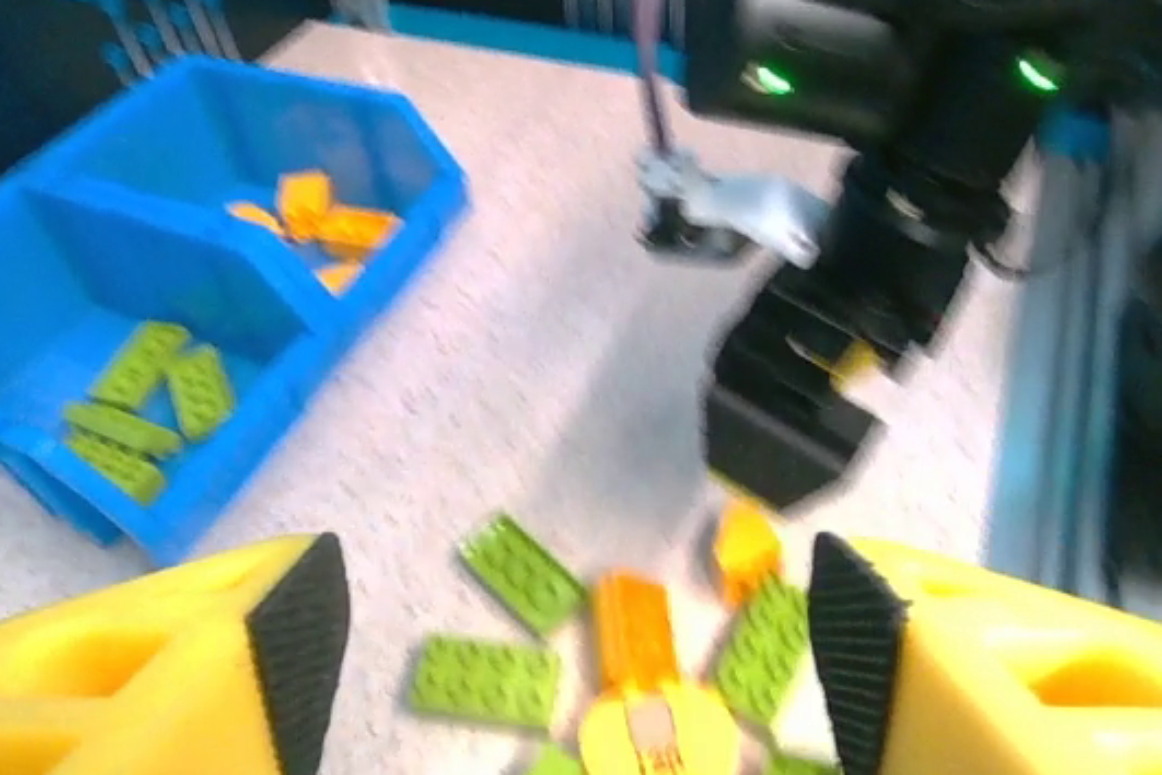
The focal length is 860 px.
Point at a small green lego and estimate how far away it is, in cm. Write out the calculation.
Pixel: (467, 679)
Endpoints: (415, 672), (556, 691)
Apparent size = √((556 − 415)² + (691 − 672)²) = 142 px
True size ≈ 6.4 cm
Depth = focal length × true size / apparent size = 860 × 6.4 / 142 = 38.8 cm
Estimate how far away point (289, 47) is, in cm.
87.0
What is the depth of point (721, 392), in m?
0.31
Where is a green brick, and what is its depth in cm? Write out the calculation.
Pixel: (132, 377)
Endpoints: (111, 404), (170, 325)
Apparent size = √((170 − 111)² + (404 − 325)²) = 99 px
True size ≈ 6.2 cm
Depth = focal length × true size / apparent size = 860 × 6.2 / 99 = 53.9 cm
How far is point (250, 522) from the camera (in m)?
0.47
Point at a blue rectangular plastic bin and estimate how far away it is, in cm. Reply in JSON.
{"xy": [1, 314], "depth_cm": 54.3}
